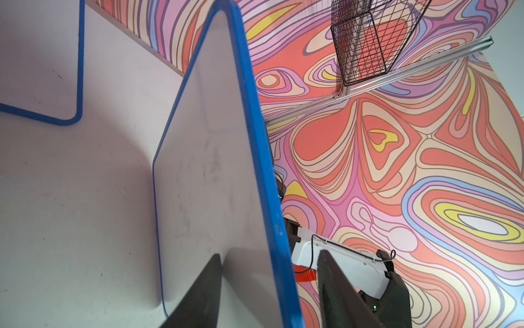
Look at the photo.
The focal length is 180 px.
Relative to the jaws, the side-to-side position of the blue-rimmed board at (51, 69) is 25 centimetres left.
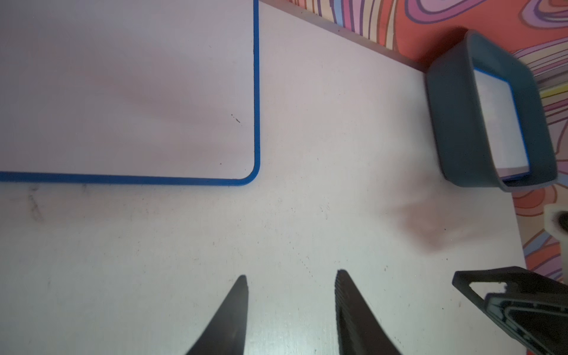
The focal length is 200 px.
Relative to the jaws, the side-to-side position of the whiteboard at (129, 99) is 12 centimetres left.
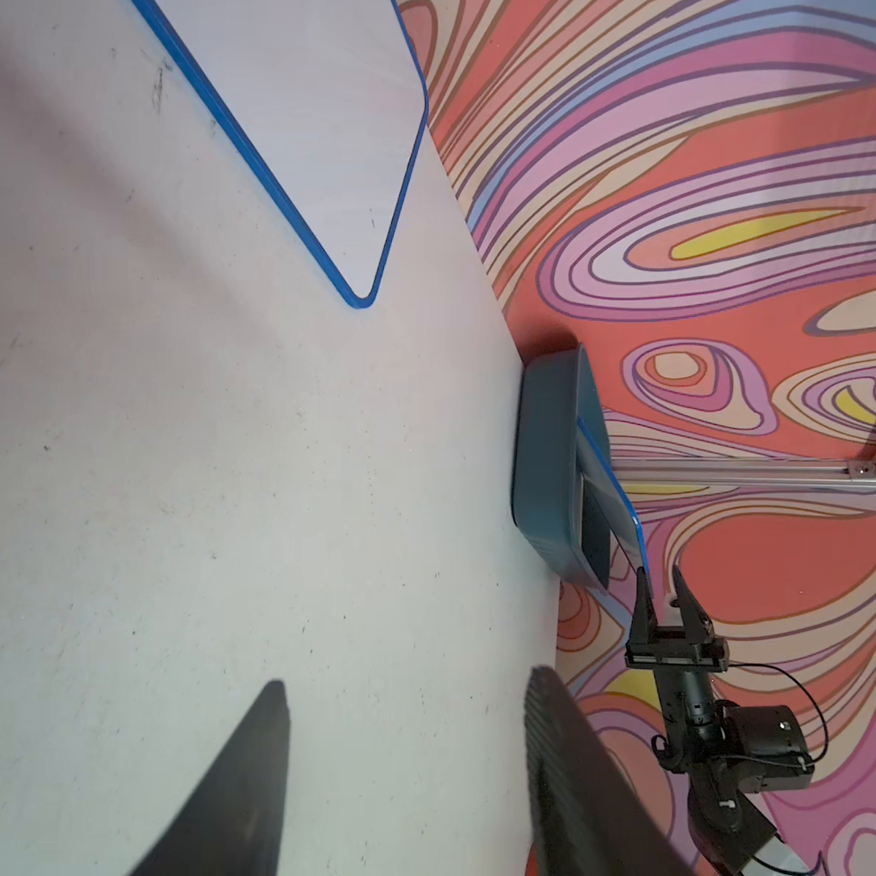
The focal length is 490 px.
Relative to the jaws, the side-to-side position of the whiteboard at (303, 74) is 5 centimetres left.
